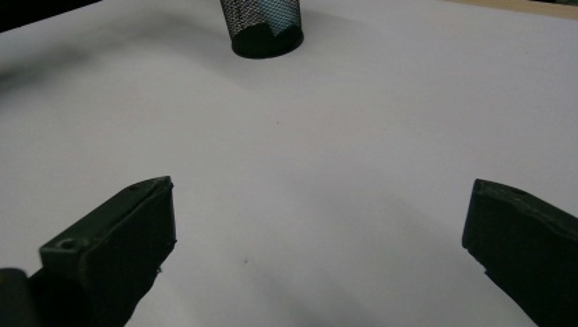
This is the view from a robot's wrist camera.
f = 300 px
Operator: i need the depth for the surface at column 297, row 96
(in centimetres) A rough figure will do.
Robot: 26 centimetres
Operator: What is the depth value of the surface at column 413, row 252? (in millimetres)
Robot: 151 millimetres
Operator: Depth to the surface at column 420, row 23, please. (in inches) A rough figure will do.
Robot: 13 inches
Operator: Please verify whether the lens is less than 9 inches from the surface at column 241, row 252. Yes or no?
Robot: yes
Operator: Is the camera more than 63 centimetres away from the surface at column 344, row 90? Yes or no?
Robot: no
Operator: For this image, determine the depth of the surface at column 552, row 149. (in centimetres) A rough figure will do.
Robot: 18 centimetres
